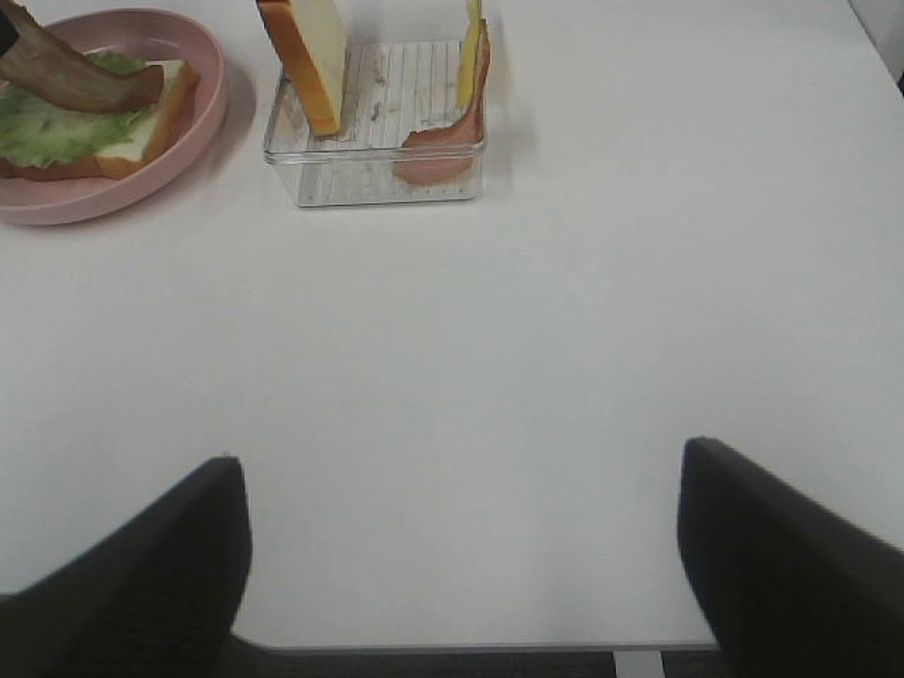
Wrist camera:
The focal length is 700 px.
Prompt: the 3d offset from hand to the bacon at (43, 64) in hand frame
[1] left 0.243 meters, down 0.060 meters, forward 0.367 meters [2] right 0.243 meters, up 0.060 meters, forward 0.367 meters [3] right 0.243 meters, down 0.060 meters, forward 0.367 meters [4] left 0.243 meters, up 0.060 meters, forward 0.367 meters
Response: 4

